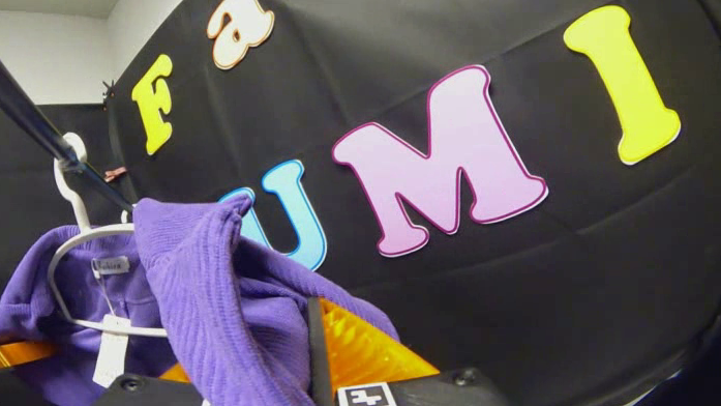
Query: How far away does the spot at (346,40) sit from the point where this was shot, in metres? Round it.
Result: Roughly 0.59 metres.
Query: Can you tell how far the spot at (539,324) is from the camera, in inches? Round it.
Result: Roughly 21 inches.
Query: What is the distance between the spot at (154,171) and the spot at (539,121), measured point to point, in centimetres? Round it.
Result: Roughly 109 centimetres.
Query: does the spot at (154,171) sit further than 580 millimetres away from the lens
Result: Yep.
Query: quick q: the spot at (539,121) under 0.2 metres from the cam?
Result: Nope.
